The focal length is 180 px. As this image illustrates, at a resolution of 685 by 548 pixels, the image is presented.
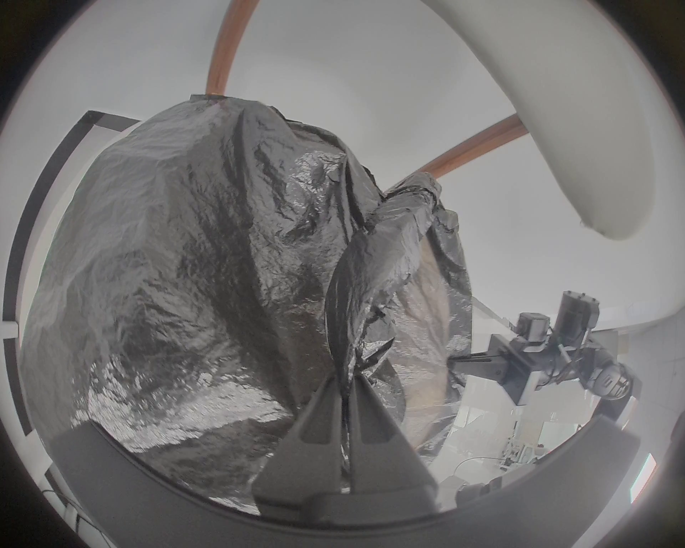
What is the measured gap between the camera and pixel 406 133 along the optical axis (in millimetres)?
309

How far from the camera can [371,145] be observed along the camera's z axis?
0.361 meters

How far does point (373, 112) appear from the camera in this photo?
28.7cm

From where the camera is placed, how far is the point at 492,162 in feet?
0.949

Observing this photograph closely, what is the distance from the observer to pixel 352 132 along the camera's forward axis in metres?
0.340

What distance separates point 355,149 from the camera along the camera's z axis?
1.252ft

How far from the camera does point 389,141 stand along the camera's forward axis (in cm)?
33.9

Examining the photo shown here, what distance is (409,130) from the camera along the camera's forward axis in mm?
300

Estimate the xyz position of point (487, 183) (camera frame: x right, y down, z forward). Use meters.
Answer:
(0.343, -0.218, 0.341)

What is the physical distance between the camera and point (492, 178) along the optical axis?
0.323 m
